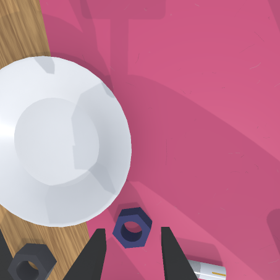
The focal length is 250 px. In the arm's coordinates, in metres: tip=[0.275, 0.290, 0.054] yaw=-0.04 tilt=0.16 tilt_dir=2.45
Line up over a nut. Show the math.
Nut: at (130, 236)
Where the gripper would land: (146, 196)
Error right in the picture ~ -0.016 m
Error up in the picture ~ -0.038 m
Picture right, in the arm's axes = (cos(yaw), sin(yaw)) = (cos(-0.04), sin(-0.04)) = (0.999, -0.040)
Picture up, in the arm's axes = (-sin(yaw), cos(yaw)) = (0.040, 0.999)
Move = error right * picture right + error up * picture up = -0.016 * (0.999, -0.040) + (-0.038) * (0.040, 0.999) = (-0.018, -0.037) m
Target = tip + move = (0.275, 0.290) + (-0.018, -0.037) = (0.257, 0.253) m
Distance to move = sqrt((-0.018)**2 + (-0.037)**2) = 0.041 m
Already lined up (within 0.02 m)? 0.041 >= 0.02, so no
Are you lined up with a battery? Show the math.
Battery: at (209, 271)
Where the gripper would land: (146, 196)
Error right in the picture ~ 0.058 m
Error up in the picture ~ -0.067 m
Picture right, in the arm's axes = (cos(yaw), sin(yaw)) = (cos(-0.04), sin(-0.04)) = (0.999, -0.040)
Picture up, in the arm's axes = (-sin(yaw), cos(yaw)) = (0.040, 0.999)
Move = error right * picture right + error up * picture up = 0.058 * (0.999, -0.040) + (-0.067) * (0.040, 0.999) = (0.055, -0.069) m
Target = tip + move = (0.275, 0.290) + (0.055, -0.069) = (0.330, 0.221) m
Distance to move = sqrt(0.055**2 + (-0.069)**2) = 0.088 m
Lined up (within 0.02 m)? 0.088 >= 0.02, so no
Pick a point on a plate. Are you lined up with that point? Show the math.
Plate: at (50, 141)
Where the gripper would land: (146, 196)
Error right in the picture ~ -0.091 m
Error up in the picture ~ 0.055 m
Picture right, in the arm's axes = (cos(yaw), sin(yaw)) = (cos(-0.04), sin(-0.04)) = (0.999, -0.040)
Picture up, in the arm's axes = (-sin(yaw), cos(yaw)) = (0.040, 0.999)
Move = error right * picture right + error up * picture up = -0.091 * (0.999, -0.040) + 0.055 * (0.040, 0.999) = (-0.089, 0.059) m
Target = tip + move = (0.275, 0.290) + (-0.089, 0.059) = (0.186, 0.349) m
Distance to move = sqrt((-0.089)**2 + 0.059**2) = 0.107 m
Lined up (within 0.02 m)? 0.107 >= 0.02, so no
